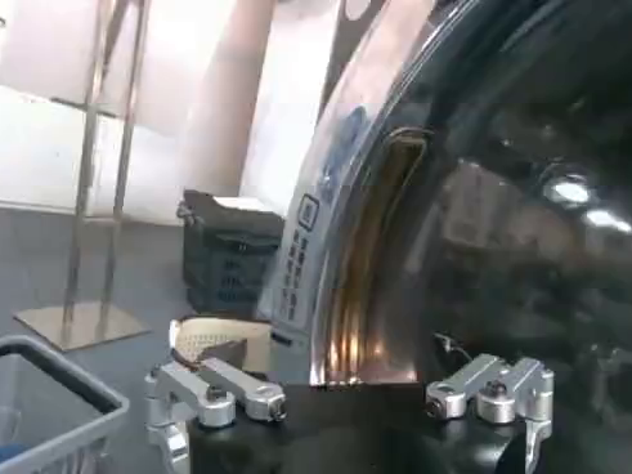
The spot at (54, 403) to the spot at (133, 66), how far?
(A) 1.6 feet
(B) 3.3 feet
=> B
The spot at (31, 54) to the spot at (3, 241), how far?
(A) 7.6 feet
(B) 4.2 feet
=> B
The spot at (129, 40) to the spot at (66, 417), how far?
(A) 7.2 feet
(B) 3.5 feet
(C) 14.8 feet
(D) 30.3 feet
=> B
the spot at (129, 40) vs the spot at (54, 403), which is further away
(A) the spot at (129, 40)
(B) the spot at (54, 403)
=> A
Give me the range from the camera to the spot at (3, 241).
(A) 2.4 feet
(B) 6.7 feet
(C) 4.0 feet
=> B
